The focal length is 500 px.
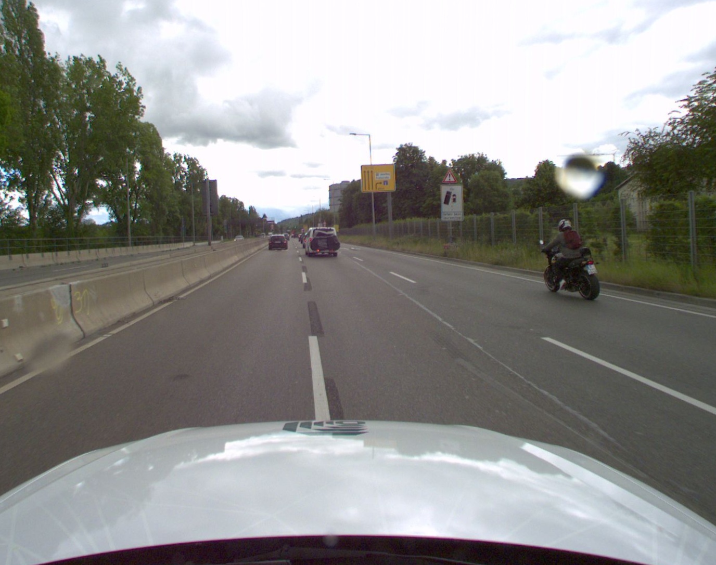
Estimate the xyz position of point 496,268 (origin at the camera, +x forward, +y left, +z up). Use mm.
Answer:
(19080, -4985, 545)

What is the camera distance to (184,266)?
14.5 metres

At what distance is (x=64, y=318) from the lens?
23.3ft

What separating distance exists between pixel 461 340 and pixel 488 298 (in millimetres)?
4425

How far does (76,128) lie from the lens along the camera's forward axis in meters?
44.6

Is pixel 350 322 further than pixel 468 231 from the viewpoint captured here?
No

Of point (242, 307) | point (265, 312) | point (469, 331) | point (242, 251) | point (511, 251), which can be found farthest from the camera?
point (242, 251)

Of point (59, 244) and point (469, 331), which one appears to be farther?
point (59, 244)

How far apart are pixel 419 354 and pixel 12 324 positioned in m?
4.96

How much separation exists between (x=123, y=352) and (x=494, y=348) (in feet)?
15.7

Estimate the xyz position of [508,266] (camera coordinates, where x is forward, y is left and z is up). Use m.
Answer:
(18.74, -5.32, 0.64)

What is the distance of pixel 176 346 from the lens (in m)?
6.84

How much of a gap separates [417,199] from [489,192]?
415 inches

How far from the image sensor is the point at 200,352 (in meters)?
6.52

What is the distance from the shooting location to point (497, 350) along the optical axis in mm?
6602

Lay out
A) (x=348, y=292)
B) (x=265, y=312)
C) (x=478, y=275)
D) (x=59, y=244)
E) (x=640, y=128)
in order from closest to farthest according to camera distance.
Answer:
1. (x=265, y=312)
2. (x=348, y=292)
3. (x=478, y=275)
4. (x=640, y=128)
5. (x=59, y=244)

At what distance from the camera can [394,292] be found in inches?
507

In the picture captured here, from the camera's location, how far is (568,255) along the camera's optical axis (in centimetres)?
1140

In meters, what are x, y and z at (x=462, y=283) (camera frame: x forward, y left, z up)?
(14.71, -2.91, 0.03)

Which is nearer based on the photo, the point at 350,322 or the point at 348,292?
the point at 350,322

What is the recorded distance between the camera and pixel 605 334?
7.46m

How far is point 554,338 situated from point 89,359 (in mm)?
6157

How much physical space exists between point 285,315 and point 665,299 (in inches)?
297
